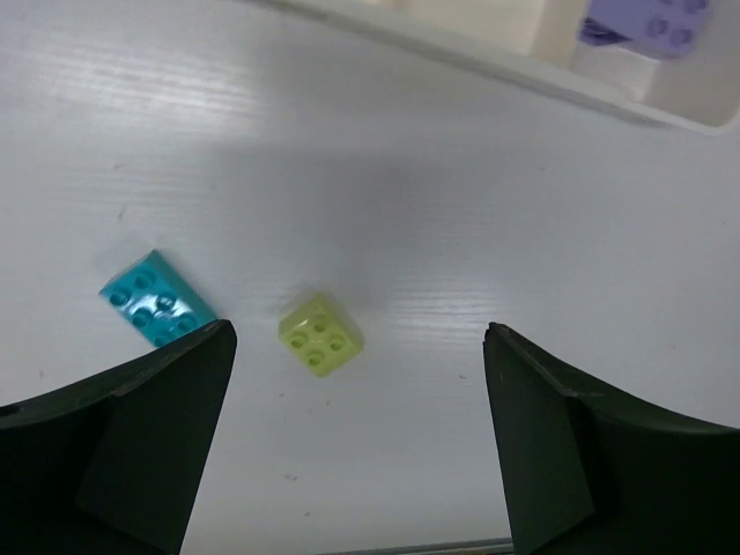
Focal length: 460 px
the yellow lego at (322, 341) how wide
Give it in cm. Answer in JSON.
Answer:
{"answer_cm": 4.3}
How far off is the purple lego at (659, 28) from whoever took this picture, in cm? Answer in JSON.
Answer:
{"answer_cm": 23.0}
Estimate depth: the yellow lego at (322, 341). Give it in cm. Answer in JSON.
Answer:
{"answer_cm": 26.7}
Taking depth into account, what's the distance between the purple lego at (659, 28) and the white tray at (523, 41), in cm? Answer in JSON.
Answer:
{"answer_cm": 6.7}
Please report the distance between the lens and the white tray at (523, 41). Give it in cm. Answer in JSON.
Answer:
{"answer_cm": 24.1}
